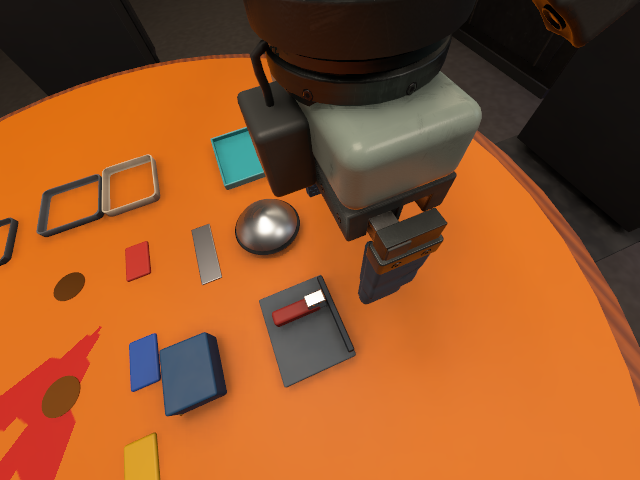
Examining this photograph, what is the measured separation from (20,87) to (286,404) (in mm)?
3221

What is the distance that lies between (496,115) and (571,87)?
3.604 feet

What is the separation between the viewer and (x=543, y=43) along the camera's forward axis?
144.9 centimetres

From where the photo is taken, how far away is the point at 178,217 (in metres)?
0.437

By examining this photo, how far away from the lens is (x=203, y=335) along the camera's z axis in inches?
12.22

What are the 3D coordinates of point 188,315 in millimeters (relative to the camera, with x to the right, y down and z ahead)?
(-176, 101, 356)

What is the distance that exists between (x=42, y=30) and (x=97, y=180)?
2.368 feet

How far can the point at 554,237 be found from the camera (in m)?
0.371

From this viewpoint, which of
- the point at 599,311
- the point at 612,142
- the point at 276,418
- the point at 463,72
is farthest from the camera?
the point at 463,72

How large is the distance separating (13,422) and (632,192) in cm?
110.4

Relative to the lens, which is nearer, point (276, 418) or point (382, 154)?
point (382, 154)

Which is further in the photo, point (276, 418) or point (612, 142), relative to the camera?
point (612, 142)

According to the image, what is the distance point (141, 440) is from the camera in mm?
289

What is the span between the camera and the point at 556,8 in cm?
9.2

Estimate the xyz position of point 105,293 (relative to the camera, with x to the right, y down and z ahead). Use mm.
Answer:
(-307, 77, 381)

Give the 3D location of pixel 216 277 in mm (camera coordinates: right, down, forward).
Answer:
(-147, 53, 378)

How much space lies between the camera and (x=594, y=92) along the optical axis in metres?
0.567

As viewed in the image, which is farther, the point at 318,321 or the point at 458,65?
the point at 458,65

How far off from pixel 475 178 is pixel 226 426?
1.598 feet

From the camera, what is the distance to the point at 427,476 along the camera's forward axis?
0.855ft

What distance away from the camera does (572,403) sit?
28.0 centimetres

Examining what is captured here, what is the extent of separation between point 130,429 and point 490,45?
96.70 inches

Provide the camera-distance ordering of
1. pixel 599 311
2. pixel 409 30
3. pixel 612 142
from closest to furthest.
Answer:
1. pixel 409 30
2. pixel 599 311
3. pixel 612 142
